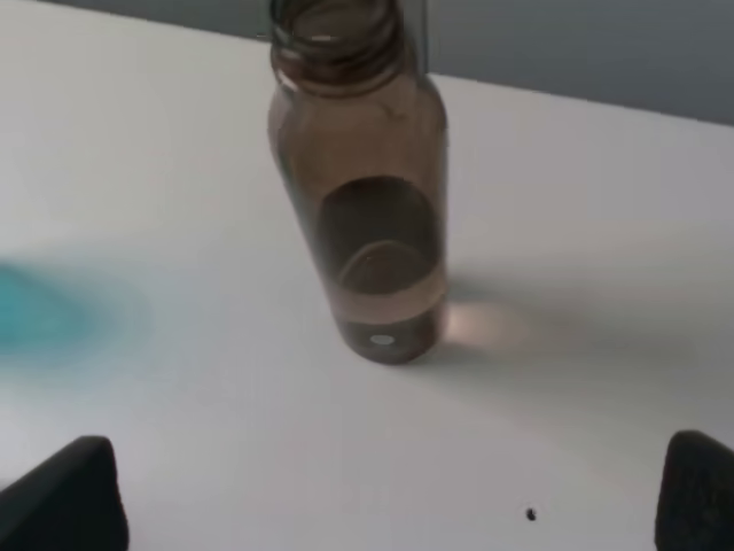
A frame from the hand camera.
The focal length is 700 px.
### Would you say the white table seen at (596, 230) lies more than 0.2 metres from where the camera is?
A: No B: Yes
B

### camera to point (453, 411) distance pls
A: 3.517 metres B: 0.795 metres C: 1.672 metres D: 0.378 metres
D

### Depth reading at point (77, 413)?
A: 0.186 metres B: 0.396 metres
B

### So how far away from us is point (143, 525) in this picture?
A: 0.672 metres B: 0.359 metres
B

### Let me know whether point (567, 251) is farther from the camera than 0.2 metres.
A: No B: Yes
B

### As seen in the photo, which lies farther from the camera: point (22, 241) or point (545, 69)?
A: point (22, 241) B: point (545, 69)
B

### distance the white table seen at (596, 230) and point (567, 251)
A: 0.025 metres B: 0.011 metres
A

